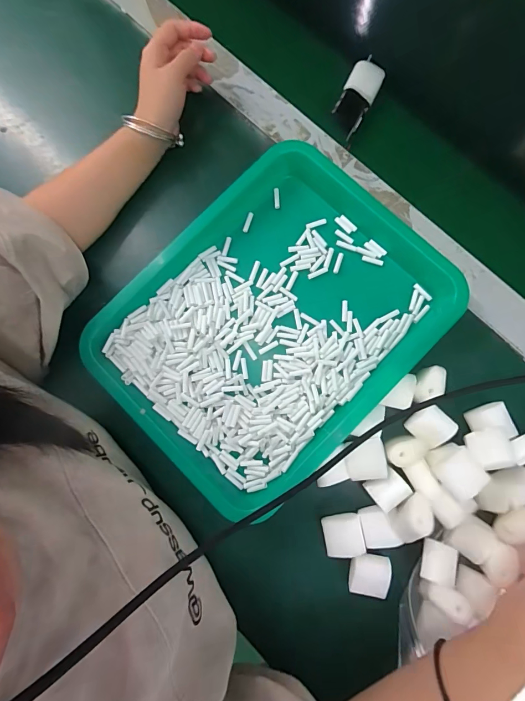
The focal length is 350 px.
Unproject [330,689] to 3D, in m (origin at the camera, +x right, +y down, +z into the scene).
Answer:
(0.060, 0.295, 0.307)

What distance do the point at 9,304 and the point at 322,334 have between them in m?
0.29

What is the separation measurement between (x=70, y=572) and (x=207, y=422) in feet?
0.56

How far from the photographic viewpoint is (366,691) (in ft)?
0.99

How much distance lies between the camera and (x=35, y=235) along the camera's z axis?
31.5cm

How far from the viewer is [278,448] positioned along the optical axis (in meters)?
0.35

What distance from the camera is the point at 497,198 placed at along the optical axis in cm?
45.0

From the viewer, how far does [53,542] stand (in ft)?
0.69

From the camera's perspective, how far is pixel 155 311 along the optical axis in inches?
14.72

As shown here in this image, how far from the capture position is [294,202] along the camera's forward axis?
1.289 ft

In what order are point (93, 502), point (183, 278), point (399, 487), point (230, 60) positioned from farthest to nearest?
point (230, 60), point (183, 278), point (399, 487), point (93, 502)

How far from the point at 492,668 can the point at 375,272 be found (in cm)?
35.0

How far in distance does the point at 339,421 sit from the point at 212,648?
8.11 inches

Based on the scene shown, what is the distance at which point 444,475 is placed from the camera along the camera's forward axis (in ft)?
1.03

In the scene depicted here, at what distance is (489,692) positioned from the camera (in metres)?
0.26

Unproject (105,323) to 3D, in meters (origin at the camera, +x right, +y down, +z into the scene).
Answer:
(-0.162, -0.028, 0.362)

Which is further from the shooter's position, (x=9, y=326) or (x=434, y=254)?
(x=434, y=254)

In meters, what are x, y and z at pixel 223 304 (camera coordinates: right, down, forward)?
(-0.042, -0.050, 0.378)

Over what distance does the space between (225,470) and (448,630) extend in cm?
24.1

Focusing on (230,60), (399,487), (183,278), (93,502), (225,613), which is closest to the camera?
(93,502)

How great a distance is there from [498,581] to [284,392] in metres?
0.25

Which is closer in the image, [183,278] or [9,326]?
[9,326]
